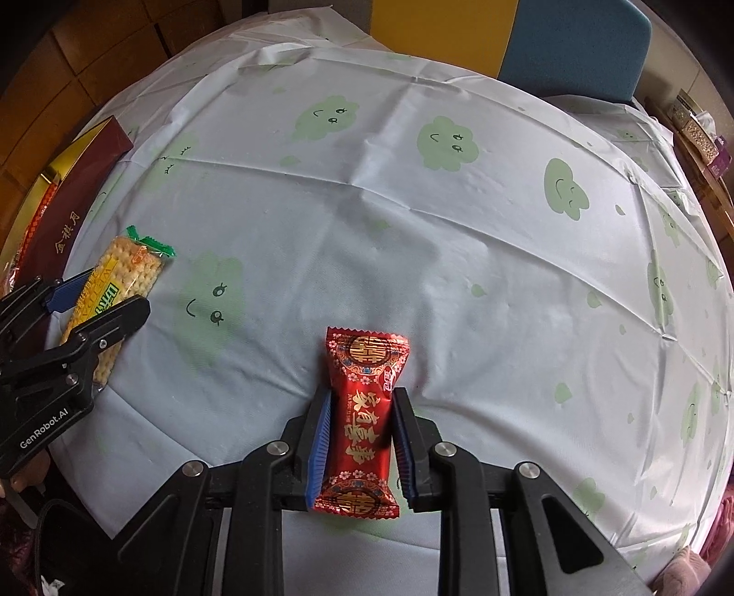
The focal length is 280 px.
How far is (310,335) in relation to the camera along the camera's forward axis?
5.14 inches

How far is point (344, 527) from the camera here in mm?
104

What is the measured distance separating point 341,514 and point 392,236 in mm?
133

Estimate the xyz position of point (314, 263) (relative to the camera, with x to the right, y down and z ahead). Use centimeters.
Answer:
(-2.3, -2.9, 14.1)

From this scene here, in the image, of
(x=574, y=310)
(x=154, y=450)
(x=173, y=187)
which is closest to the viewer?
(x=154, y=450)

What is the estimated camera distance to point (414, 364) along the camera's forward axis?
126 mm

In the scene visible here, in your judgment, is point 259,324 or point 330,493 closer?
point 330,493

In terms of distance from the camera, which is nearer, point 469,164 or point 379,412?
point 379,412

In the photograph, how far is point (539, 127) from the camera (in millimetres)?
177

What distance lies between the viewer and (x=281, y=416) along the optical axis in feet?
0.392

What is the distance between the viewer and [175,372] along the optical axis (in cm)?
12.4

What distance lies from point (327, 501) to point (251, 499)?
4.5 cm

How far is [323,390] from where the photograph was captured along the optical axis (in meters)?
0.109

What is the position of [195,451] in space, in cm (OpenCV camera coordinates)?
(-8.3, 6.6, 11.2)

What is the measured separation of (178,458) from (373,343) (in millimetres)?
118

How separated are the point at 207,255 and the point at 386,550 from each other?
18.3cm

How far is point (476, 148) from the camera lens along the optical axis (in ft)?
0.545

